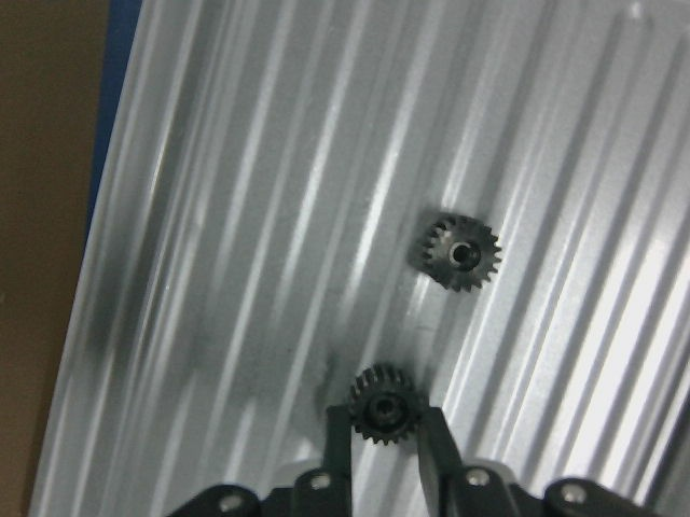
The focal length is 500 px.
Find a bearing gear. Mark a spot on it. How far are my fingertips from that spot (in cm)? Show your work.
Where the fingertips would meet: at (385, 442), depth ≈ 16.0 cm
Bearing gear: at (458, 247), depth ≈ 14.1 cm
Forward = object depth - fingertip depth = 14.1 - 16.0 = -1.9 cm
Right of the fingertips ≈ 2.0 cm
Down from the fingertips ≈ -6.2 cm
Distance = sqrt(forward^2 + right^2 + down^2) = sqrt((-1.9)^2 + 2.0^2 + (-6.2)^2) = 6.8 cm
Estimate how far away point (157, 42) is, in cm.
13.6
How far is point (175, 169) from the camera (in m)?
0.145
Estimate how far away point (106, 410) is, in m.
0.154
